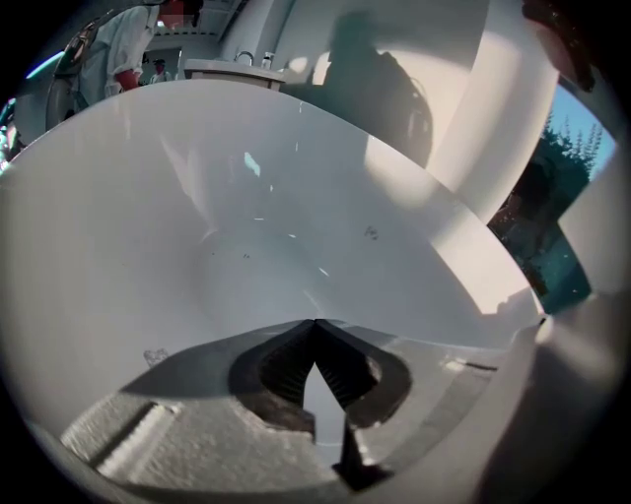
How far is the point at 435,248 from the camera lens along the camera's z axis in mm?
382
